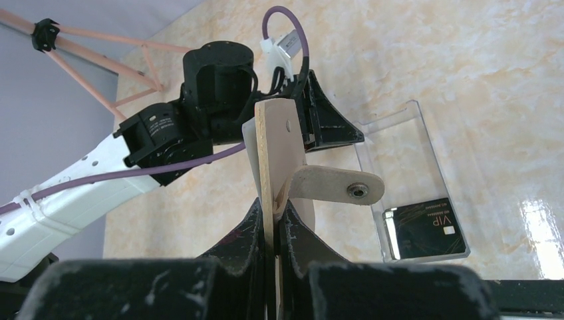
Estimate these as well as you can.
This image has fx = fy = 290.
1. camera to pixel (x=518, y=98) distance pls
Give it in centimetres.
About 36 cm from the camera.
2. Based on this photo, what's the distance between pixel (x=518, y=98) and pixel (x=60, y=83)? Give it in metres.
It's about 1.10 m.
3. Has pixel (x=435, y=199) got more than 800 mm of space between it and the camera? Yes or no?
No
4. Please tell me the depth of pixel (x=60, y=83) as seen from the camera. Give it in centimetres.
It's about 85 cm away.
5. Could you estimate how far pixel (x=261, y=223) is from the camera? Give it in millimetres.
I'd say 104 mm.
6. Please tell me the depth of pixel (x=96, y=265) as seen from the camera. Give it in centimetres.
About 3 cm.
